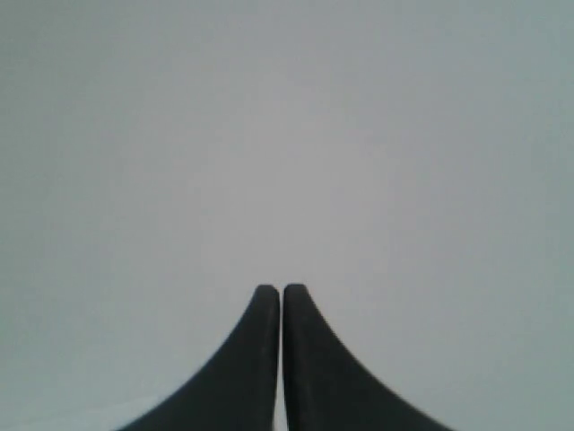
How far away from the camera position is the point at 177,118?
571 mm

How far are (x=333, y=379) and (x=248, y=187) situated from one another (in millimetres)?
503

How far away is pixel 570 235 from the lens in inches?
22.53

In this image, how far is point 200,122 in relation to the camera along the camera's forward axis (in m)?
0.571

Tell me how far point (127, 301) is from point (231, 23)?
38.3 cm

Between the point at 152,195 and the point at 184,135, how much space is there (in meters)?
0.088

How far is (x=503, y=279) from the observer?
575mm

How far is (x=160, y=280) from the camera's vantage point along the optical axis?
57.9 cm

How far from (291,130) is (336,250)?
166mm

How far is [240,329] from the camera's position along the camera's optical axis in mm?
89

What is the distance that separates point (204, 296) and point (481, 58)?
0.469 m

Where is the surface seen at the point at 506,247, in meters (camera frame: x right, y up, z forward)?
(0.284, -0.065, 0.574)

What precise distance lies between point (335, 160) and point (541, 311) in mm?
328

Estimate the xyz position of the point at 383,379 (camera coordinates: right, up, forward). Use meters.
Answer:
(0.127, -0.237, 0.579)

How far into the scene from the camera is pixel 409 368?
58.0cm

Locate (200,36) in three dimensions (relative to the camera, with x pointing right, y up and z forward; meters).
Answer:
(-0.109, 0.205, 0.570)

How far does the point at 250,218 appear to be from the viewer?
573 millimetres

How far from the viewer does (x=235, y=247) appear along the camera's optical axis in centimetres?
57.5
